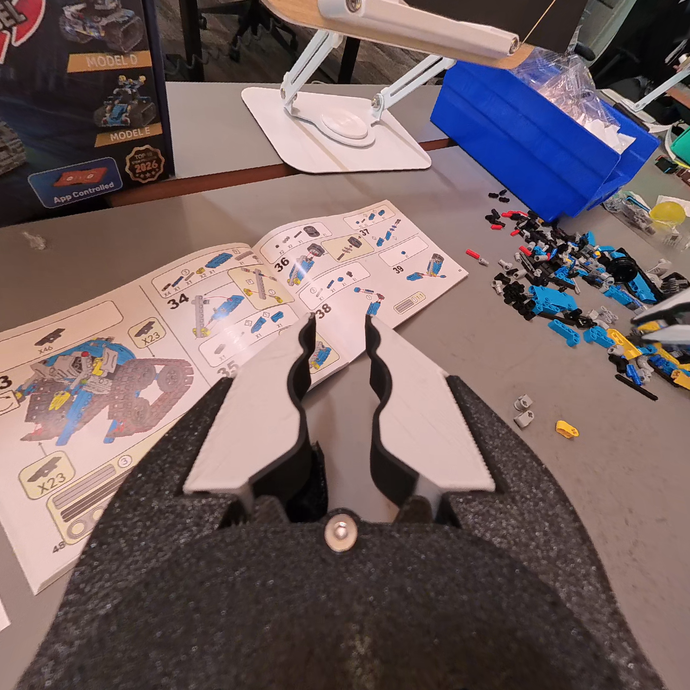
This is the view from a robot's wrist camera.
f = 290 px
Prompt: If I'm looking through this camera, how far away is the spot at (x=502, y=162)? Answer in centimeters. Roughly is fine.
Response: 43 centimeters

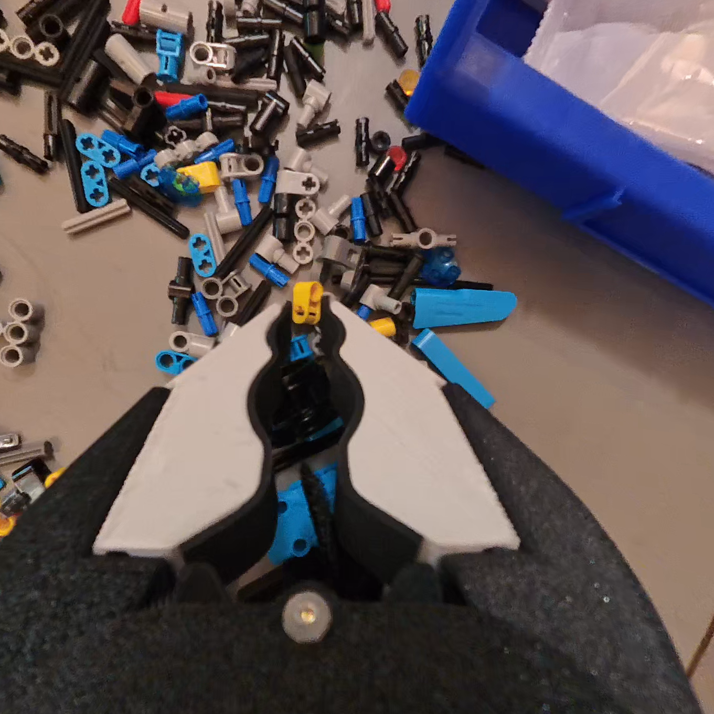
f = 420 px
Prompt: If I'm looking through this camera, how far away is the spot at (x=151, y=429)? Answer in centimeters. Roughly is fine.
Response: 8 centimeters

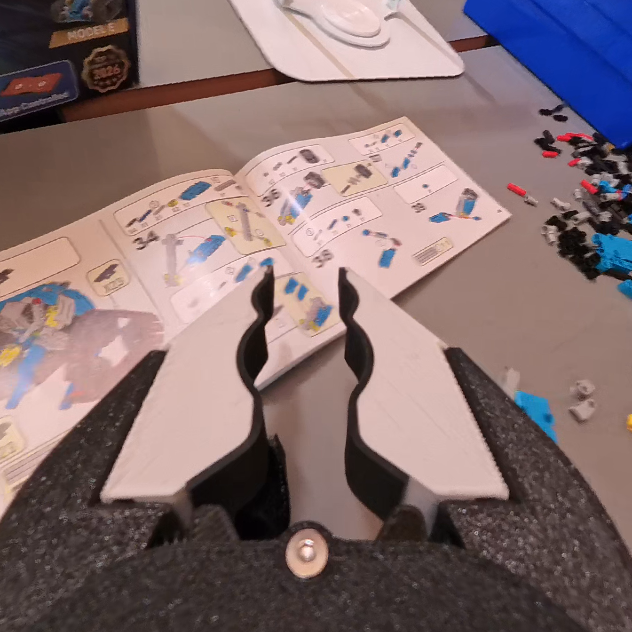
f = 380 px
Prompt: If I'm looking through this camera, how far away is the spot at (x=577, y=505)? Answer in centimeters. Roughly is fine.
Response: 6 centimeters

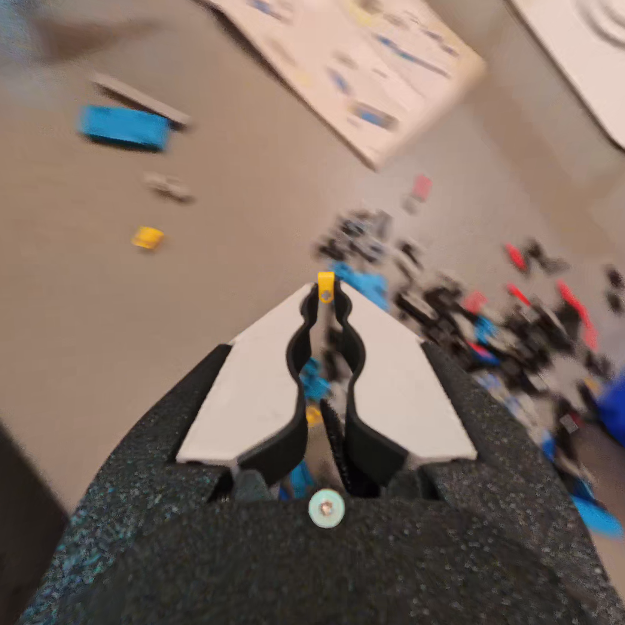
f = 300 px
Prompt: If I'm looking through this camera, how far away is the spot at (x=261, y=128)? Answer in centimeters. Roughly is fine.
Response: 23 centimeters

